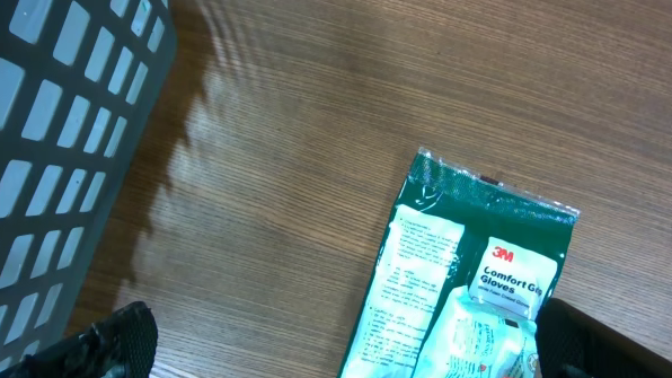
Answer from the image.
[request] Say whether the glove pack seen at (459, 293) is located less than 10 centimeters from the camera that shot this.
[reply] No.
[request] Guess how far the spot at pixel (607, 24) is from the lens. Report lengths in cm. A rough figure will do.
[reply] 29 centimeters.
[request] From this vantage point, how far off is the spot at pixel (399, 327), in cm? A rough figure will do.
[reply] 26 centimeters.
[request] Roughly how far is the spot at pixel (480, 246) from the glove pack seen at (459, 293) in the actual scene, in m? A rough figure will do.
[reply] 0.04 meters.
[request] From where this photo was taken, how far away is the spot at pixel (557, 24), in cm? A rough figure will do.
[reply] 29 centimeters.
